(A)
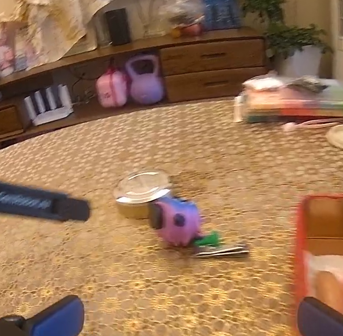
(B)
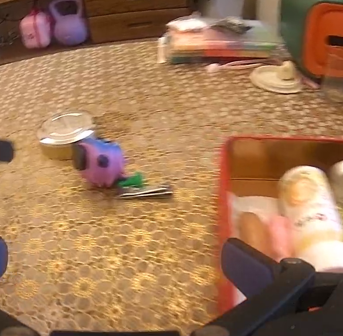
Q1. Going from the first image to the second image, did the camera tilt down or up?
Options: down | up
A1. down

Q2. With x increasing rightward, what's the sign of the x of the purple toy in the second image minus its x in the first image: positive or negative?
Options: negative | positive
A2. negative

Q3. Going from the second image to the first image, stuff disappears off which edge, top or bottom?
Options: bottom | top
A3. bottom

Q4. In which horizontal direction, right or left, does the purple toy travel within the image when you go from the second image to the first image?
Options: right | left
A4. right

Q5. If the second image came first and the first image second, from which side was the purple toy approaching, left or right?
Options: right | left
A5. left

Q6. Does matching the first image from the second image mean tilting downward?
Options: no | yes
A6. no

